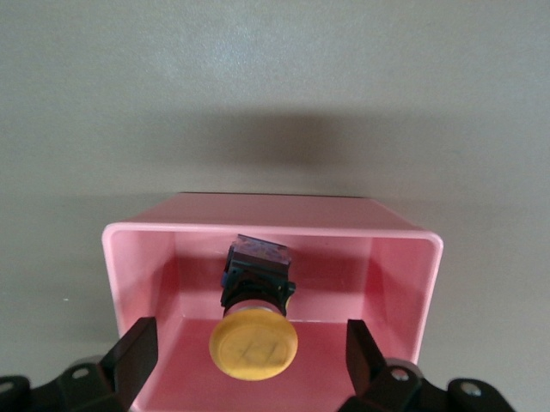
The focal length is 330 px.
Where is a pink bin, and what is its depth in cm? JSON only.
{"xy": [365, 265], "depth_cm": 22.2}
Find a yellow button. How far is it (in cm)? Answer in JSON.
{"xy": [254, 341], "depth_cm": 14.1}
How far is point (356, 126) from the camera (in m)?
0.19
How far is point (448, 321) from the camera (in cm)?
23.9
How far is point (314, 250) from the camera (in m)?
0.22
